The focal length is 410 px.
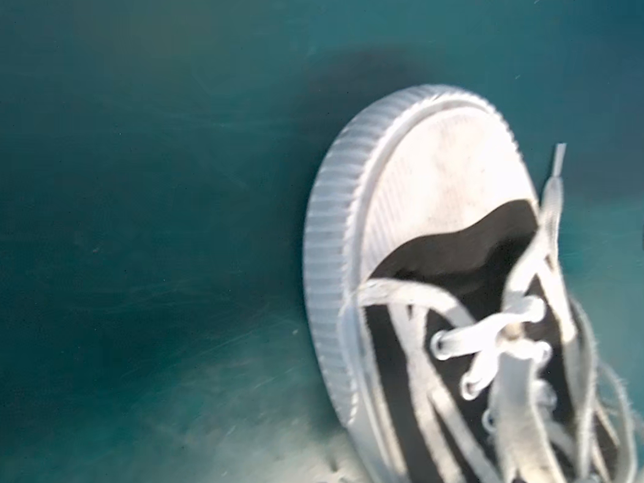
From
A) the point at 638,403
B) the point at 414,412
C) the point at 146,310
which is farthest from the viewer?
the point at 638,403

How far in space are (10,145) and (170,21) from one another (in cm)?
5.5

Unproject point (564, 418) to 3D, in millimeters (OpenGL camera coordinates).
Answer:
(85, -58, -127)

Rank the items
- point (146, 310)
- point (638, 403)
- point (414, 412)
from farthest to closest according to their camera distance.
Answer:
point (638, 403)
point (146, 310)
point (414, 412)

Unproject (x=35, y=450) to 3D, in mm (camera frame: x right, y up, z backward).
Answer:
(-77, -55, -134)

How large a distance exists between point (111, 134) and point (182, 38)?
0.04 metres

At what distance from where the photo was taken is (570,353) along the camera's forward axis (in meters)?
0.13

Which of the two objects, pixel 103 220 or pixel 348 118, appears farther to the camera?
pixel 348 118

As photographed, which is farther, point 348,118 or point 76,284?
point 348,118

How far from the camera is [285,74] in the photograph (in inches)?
6.13

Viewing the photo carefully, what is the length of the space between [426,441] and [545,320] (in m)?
0.06

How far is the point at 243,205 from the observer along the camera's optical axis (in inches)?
5.91

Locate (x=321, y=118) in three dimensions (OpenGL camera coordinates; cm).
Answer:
(0.2, 4.2, -15.9)

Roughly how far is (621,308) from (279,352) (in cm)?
18.9

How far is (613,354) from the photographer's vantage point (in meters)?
0.20

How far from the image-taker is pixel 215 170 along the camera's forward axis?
0.487 feet

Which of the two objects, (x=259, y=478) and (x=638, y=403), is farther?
(x=638, y=403)

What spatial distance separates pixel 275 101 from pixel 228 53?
2.0 centimetres

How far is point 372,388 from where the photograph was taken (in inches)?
4.91

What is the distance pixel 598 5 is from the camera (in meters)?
0.20

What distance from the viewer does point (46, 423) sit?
0.442 ft

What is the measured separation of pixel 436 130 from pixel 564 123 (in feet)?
0.36

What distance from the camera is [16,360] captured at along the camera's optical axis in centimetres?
13.4
